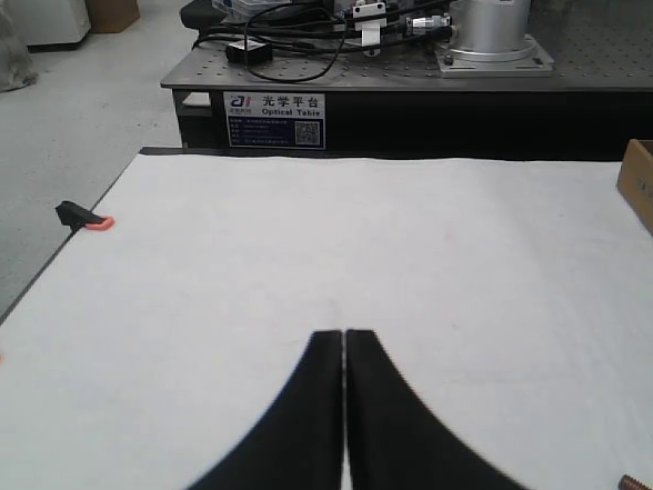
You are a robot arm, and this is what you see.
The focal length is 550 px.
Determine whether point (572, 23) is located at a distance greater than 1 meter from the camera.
no

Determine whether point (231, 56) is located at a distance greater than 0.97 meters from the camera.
no

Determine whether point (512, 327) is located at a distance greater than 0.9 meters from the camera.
no

